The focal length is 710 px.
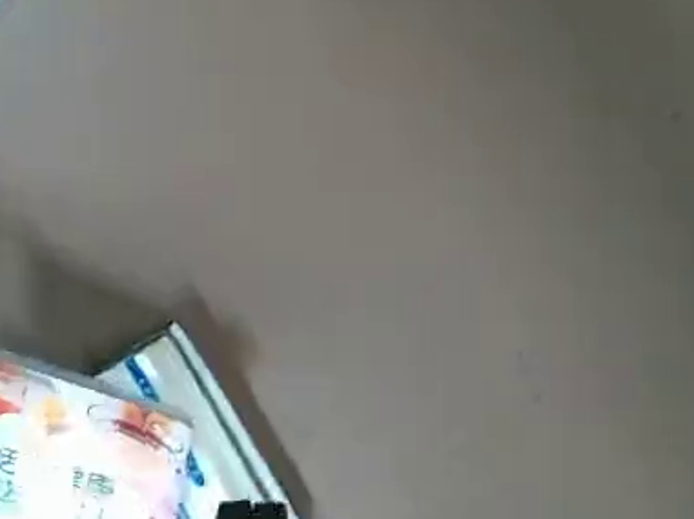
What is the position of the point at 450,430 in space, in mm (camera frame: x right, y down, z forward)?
(64, 107, 441)

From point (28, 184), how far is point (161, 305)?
126 millimetres

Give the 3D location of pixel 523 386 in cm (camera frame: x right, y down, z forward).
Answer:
(10.5, 7.6, 42.7)

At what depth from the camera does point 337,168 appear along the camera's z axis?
1.404 ft

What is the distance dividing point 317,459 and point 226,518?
33.6cm

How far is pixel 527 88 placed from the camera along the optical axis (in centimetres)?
39.8

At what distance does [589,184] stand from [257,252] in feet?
0.65

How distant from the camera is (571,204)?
1.324 feet

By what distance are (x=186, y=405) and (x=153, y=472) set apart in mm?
46

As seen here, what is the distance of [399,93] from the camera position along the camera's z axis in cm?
41.3

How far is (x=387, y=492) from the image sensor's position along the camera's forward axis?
17.97 inches

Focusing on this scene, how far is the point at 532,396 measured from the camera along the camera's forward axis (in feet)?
1.40

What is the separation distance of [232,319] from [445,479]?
170 mm

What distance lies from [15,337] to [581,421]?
38.9 centimetres

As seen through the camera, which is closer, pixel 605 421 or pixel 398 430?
pixel 605 421

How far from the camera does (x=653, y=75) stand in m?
0.39

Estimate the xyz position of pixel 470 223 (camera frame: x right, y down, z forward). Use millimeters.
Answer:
(71, -21, 417)

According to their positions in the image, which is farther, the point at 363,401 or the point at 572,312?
the point at 363,401

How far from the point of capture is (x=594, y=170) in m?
0.40

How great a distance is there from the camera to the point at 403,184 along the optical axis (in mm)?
421

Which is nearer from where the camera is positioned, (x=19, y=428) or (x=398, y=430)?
(x=19, y=428)
